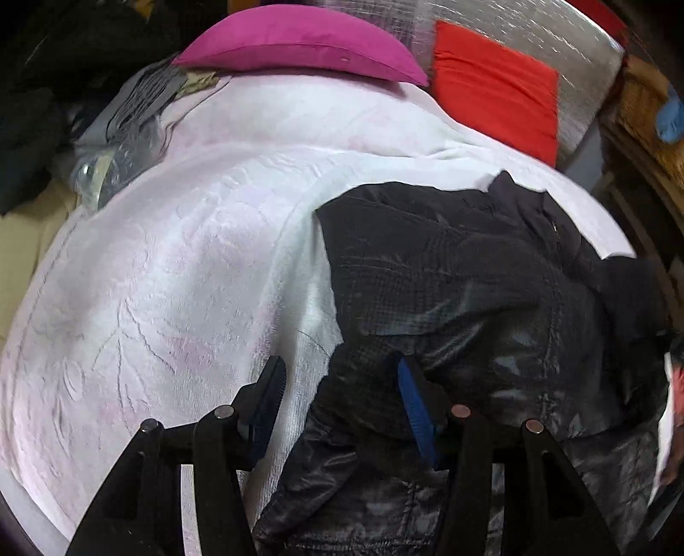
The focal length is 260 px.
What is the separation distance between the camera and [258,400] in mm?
82

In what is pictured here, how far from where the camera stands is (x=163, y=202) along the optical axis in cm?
25.5

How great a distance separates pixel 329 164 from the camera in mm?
307

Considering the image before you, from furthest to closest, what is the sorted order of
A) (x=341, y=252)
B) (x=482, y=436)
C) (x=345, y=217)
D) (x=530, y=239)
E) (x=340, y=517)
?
(x=530, y=239) → (x=345, y=217) → (x=341, y=252) → (x=340, y=517) → (x=482, y=436)

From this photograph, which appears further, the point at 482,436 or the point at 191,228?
the point at 191,228

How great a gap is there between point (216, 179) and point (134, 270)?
14.6cm

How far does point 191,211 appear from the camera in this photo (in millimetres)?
240

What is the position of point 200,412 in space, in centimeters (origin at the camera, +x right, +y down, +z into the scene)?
(-9.3, 7.9, 14.4)

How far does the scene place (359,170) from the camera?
306mm

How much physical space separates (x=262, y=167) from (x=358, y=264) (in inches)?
8.52

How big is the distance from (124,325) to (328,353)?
0.182 metres

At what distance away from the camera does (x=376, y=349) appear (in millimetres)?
136

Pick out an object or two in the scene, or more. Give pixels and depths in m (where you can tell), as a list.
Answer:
- pink pillow [299, 42]
- dark quilted jacket [461, 299]
- red cushion [495, 102]: 0.437 m
- white bedspread [171, 278]: 0.196 m

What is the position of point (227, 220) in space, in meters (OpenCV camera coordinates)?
(-0.111, -0.072, 0.232)

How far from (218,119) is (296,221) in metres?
0.289

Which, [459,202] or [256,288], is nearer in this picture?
[256,288]

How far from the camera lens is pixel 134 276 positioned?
0.197m

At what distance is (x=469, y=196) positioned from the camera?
260 mm
